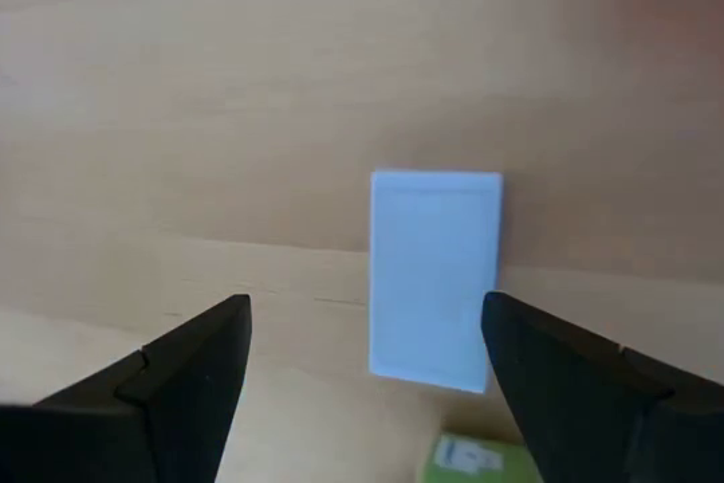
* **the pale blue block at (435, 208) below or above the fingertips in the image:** Above
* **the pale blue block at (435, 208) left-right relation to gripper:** Right
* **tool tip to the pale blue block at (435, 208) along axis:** 1.4 cm
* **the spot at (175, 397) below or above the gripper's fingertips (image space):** Below
